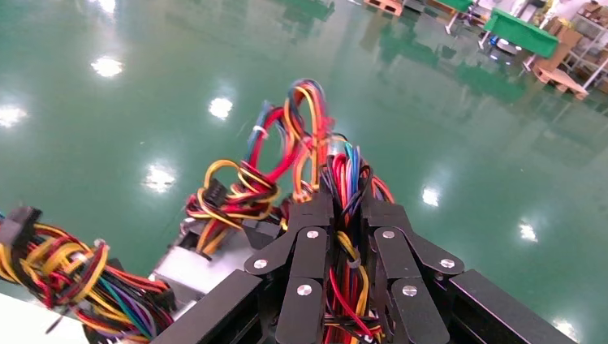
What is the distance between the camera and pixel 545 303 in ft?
5.181

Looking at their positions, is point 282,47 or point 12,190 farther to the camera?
point 282,47

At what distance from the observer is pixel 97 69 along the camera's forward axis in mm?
1864

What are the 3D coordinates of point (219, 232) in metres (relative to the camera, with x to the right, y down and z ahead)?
(-0.065, 0.047, 0.278)

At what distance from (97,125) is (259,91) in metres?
0.884

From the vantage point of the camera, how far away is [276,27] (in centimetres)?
284.7

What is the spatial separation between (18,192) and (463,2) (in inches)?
162.88

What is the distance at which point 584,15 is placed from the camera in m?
4.299

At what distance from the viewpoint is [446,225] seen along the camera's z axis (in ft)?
5.826

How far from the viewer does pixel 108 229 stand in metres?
1.258

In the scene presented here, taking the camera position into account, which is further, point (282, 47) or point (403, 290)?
point (282, 47)

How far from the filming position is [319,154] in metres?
0.266

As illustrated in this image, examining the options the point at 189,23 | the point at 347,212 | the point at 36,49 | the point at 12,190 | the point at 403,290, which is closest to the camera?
the point at 403,290

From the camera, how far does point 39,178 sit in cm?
132.5

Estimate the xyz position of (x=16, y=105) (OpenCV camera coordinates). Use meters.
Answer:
(-1.201, -0.276, 1.541)

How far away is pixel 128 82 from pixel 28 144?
1.925 feet

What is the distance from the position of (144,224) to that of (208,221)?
1160mm

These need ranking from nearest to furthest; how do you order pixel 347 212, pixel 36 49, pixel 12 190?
pixel 347 212 < pixel 12 190 < pixel 36 49

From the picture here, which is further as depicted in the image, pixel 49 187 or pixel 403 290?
pixel 49 187

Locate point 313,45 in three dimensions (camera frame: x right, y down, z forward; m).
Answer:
(0.081, -0.999, 2.823)

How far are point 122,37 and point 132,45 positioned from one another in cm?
9.1

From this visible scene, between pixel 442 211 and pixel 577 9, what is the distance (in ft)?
14.029

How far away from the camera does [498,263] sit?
5.515 feet
